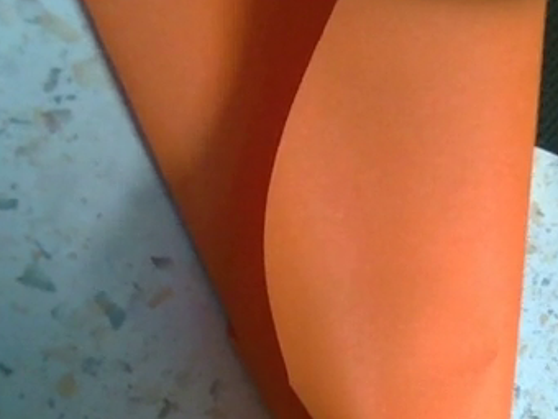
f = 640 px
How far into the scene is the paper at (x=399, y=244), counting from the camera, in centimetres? ~8.0 cm
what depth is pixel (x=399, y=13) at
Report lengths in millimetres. ~75 mm
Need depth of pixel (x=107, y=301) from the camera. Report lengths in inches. ~2.9 in
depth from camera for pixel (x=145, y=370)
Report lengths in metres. ~0.077 m
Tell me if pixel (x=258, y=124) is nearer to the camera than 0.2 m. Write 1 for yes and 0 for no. 1
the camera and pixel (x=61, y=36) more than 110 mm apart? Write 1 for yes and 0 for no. 0
